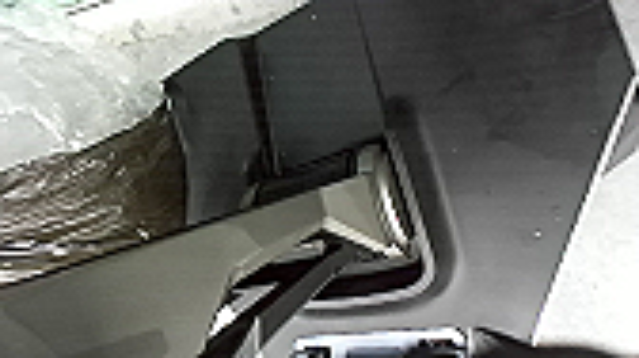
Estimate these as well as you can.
(1) Is the bag seen at (123, 196) more remote from the camera than point (309, 17)? Reply YES or NO.
Solution: NO
(2) Is point (279, 70) more remote from the camera than point (500, 116)? Reply YES or NO.
Solution: YES
(3) Is point (530, 89) more remote from the camera than point (131, 306)? Reply YES or NO.
Solution: YES
(4) Is point (587, 161) more remote from the camera than point (317, 66)? Reply YES or NO.
Solution: NO
